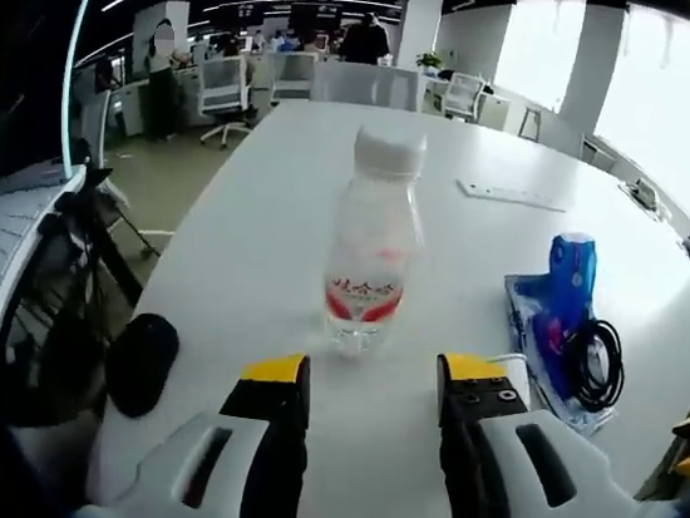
How far into the scene is point (x=419, y=345), counting from the camera? ~222 mm
Is point (x=374, y=330) further away from the camera than the white flat strip near (x=511, y=196)? Write 1 for yes and 0 for no. 0
Camera distance of the white table near (x=279, y=181)? ~400 mm
